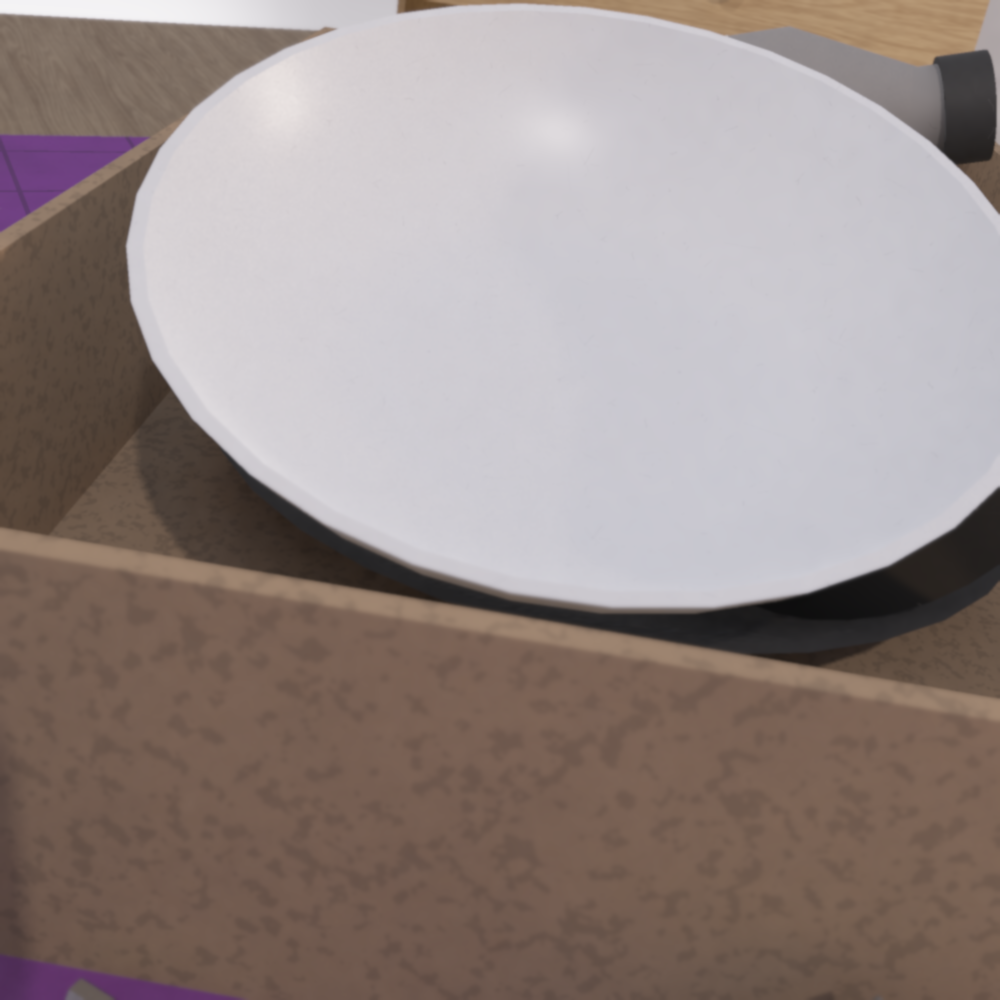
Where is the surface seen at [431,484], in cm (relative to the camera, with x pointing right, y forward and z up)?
(-1.4, 24.4, 0.3)

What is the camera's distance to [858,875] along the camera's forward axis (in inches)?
6.30

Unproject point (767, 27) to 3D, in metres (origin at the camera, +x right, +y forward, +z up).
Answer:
(0.301, 1.372, 0.531)

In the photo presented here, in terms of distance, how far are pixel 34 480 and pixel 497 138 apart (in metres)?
0.137

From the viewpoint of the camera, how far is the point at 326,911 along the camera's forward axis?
0.572 ft

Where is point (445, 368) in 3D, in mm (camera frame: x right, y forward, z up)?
(-12, 266, 29)

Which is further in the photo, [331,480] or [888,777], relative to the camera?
[331,480]

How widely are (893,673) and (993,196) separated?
9.17 inches

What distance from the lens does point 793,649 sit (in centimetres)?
23.6

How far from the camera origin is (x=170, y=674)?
0.156m

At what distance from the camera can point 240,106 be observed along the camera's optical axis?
265mm

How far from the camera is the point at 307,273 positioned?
0.887 feet

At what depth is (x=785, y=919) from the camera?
16.5cm

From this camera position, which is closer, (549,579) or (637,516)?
(549,579)

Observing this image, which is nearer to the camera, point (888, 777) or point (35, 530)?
point (888, 777)

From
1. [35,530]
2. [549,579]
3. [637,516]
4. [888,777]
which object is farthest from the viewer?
[35,530]

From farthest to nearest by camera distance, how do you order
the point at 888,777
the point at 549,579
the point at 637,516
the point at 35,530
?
the point at 35,530 → the point at 637,516 → the point at 549,579 → the point at 888,777

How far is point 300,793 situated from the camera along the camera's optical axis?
0.164 meters

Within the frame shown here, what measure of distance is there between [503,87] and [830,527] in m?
0.143

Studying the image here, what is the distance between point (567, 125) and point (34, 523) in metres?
0.159

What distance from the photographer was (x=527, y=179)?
30.2 cm

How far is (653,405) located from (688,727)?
0.124 m

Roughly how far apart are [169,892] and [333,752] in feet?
0.127
